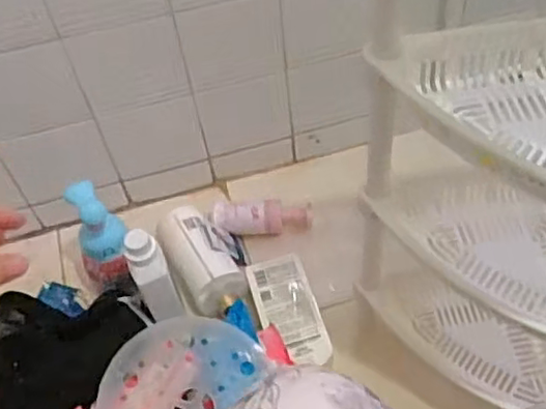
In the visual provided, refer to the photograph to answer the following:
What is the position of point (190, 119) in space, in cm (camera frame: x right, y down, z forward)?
(-13.9, -14.4, 109.1)

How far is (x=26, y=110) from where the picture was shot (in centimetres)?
99.4

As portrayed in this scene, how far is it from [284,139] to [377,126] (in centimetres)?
53.5

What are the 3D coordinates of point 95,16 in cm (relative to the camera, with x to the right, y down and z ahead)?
(-24.3, -25.9, 88.8)

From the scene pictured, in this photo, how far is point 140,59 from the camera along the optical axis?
3.173ft

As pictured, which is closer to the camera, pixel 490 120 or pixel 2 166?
pixel 490 120

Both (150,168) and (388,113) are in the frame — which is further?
(150,168)

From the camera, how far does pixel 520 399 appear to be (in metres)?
0.869

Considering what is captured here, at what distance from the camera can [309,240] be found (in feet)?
3.800

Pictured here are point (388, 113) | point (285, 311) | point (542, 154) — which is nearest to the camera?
point (542, 154)

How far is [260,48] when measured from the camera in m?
1.013

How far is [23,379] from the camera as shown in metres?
0.873

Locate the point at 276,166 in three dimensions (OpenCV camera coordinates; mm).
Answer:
(7, -73, 1225)

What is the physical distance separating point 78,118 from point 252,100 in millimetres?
284

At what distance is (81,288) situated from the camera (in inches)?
43.73

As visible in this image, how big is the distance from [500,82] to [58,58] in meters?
0.620

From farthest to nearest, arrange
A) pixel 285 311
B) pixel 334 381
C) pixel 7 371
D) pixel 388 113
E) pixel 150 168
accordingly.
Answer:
pixel 150 168, pixel 285 311, pixel 7 371, pixel 388 113, pixel 334 381

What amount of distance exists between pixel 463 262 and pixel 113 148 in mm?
618

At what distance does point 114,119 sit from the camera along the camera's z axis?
1.041 meters

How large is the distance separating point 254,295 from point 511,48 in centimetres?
55.5

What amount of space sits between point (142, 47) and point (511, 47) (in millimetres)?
547

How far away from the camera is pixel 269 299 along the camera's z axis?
3.300ft
